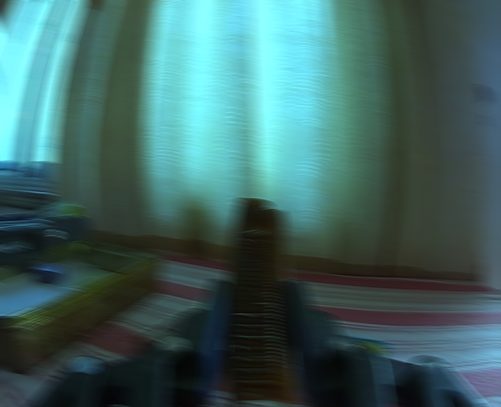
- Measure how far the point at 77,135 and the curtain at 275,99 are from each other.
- 49.6 centimetres
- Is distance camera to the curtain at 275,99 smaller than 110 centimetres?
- yes
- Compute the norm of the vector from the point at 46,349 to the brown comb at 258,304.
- 21.0 centimetres
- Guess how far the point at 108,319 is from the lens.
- 27.9 centimetres
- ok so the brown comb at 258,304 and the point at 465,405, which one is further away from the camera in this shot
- the brown comb at 258,304
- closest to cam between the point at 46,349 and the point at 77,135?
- the point at 46,349
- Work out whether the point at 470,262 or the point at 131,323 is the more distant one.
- the point at 470,262
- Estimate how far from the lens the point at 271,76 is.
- 58.5 centimetres
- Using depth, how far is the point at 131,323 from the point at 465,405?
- 32.1 centimetres
